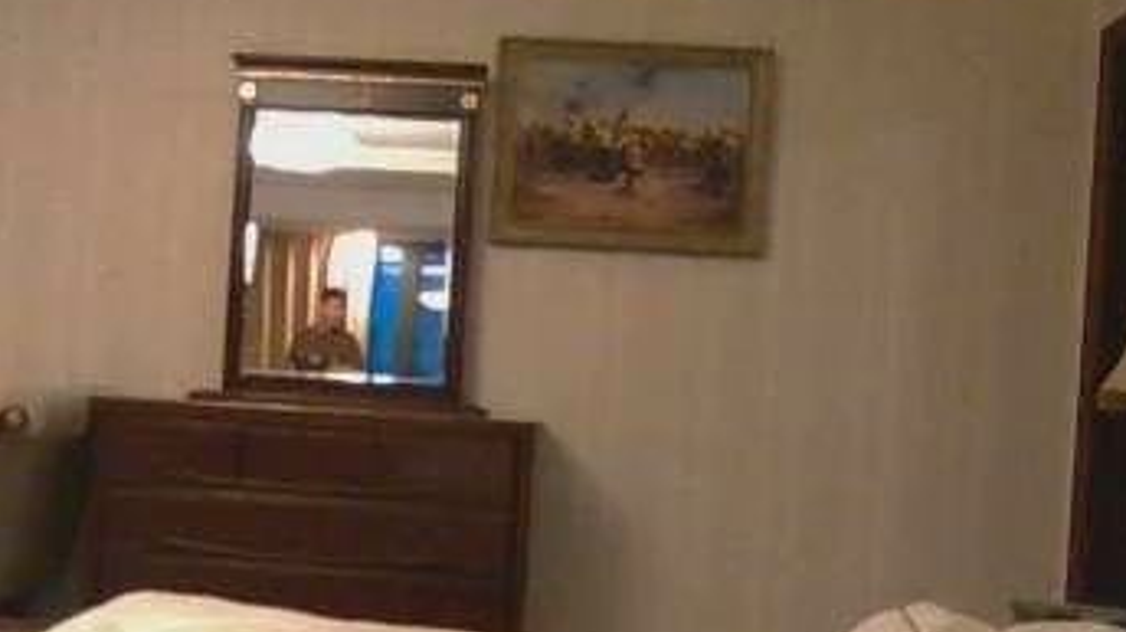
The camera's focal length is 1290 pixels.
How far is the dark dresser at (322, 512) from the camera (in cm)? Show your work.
Physical size ~ 109.7 cm
Edge pixels: (90, 498), (525, 525)
Size in pixels = sqrt((525 - 90)**2 + (525 - 498)**2) = 436 px
Depth = focal length * physical size / size in pixels = 1290 * 109.7 / 436 = 324.6 cm
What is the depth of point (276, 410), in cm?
323.3
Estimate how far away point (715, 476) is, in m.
3.656
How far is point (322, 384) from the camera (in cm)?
366.1
